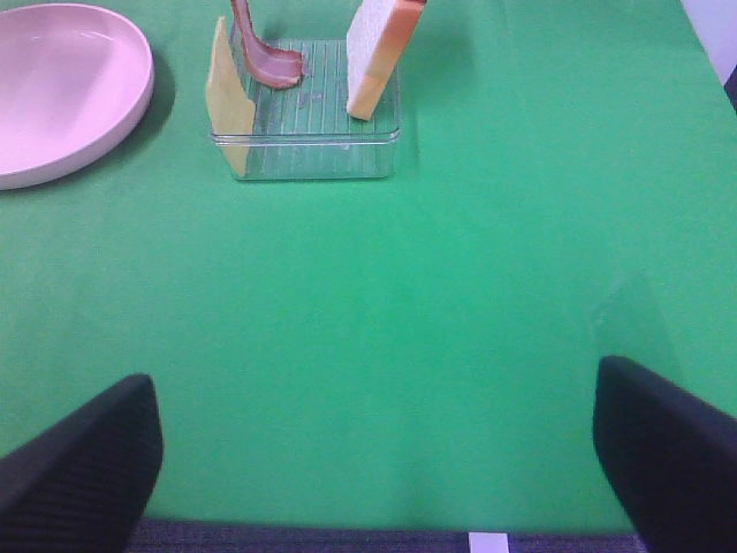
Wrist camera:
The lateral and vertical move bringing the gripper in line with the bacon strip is 7.3 centimetres to the left and 4.5 centimetres up.
